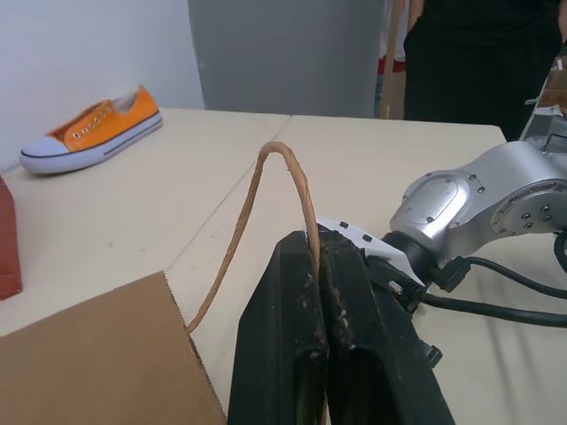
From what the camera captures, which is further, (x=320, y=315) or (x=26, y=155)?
(x=26, y=155)

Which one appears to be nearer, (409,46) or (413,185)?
(413,185)

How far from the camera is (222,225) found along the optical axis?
0.449 m

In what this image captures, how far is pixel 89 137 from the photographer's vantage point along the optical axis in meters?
0.628

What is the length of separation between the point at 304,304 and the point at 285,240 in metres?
0.020

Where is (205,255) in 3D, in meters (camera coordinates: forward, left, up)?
(0.403, 0.093, -0.047)

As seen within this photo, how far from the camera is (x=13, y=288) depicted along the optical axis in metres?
0.370

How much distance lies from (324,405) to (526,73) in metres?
1.113

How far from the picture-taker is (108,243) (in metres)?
0.435

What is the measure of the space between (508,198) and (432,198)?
0.157 ft

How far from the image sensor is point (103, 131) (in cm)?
65.1

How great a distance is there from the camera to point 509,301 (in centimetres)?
31.3

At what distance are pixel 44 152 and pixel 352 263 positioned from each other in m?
0.685

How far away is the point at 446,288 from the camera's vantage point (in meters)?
0.272

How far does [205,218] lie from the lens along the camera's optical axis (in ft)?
1.521

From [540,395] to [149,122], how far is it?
73.7 centimetres

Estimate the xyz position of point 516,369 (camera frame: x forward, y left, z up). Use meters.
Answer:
(0.270, -0.175, -0.120)

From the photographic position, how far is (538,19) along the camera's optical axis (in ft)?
2.829

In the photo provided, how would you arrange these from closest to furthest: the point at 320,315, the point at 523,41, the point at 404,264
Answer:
the point at 320,315, the point at 404,264, the point at 523,41

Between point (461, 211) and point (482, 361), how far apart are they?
0.406ft

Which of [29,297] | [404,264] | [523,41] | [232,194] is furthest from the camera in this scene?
[523,41]

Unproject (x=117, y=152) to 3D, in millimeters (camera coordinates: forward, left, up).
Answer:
(659, 321, 116)

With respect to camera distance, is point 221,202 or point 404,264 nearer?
point 404,264
